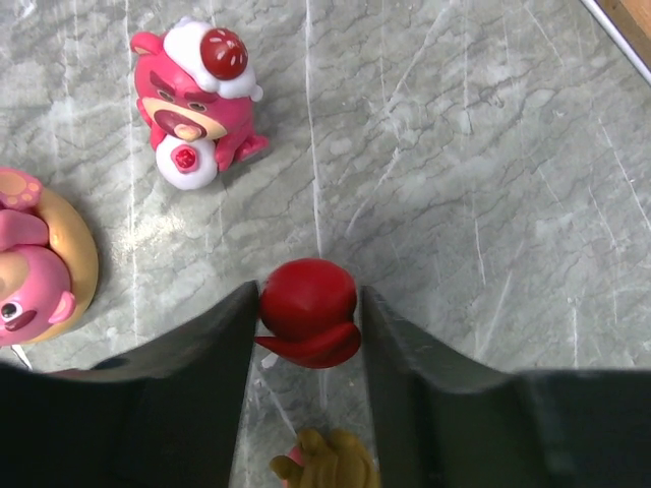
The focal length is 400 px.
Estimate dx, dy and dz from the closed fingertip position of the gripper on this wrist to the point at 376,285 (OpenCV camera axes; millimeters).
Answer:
(30, 0, 30)

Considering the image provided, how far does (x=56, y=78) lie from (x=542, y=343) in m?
0.25

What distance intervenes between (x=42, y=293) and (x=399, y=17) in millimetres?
182

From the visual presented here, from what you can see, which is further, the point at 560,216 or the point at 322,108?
the point at 560,216

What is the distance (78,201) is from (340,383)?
13.3 cm

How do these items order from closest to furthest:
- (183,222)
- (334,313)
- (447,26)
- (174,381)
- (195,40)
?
(174,381) < (195,40) < (334,313) < (183,222) < (447,26)

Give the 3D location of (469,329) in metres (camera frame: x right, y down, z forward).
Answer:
(0.069, 0.039, 0.188)

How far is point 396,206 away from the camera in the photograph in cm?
18.1

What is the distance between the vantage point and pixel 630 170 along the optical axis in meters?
0.20

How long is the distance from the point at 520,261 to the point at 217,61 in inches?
6.34

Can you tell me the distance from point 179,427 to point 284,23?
0.538ft

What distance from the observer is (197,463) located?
0.09m

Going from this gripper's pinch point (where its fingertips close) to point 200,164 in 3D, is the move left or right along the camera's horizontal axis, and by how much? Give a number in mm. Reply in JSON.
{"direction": "left", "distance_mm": 38}

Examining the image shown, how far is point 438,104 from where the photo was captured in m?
0.18

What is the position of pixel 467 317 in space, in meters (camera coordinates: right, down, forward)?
(0.068, 0.034, 0.187)

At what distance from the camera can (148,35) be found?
11.3 centimetres

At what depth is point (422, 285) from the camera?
183 mm

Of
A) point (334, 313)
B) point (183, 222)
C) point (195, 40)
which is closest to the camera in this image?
point (195, 40)

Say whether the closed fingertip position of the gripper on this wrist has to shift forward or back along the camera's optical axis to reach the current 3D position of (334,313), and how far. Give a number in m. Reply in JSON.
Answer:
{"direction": "back", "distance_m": 0.018}

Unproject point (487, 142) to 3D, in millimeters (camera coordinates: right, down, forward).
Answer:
(78, -50, 189)

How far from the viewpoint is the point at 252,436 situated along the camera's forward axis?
0.17 m

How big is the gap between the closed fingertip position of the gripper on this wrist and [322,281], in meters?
0.02

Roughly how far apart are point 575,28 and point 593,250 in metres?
0.11

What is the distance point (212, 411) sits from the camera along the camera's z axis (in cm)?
9.4

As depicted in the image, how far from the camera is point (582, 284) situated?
19.8cm

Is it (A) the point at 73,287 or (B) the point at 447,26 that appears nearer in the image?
(A) the point at 73,287
